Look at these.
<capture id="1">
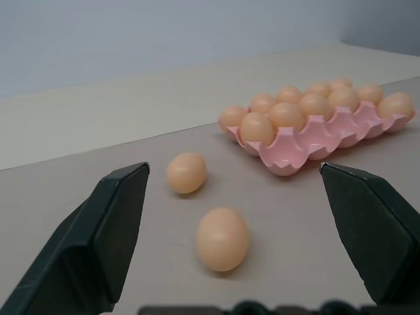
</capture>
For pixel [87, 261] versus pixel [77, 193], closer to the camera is pixel [87, 261].
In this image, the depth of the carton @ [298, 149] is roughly 280 millimeters.
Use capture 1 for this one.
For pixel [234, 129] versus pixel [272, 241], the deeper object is pixel [234, 129].
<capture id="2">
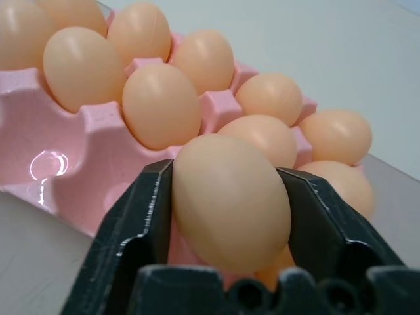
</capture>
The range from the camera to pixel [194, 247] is 81 millimeters.
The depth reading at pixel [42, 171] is 121 millimeters.
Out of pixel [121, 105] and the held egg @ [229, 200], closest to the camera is the held egg @ [229, 200].
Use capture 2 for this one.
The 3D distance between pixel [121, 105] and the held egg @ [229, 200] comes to 84 millimeters.
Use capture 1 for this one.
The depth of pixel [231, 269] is 184 millimeters.
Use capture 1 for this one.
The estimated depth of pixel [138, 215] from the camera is 89 millimeters.
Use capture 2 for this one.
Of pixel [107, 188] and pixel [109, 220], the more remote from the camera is pixel [107, 188].
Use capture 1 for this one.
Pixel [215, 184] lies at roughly 271 millimeters from the camera.
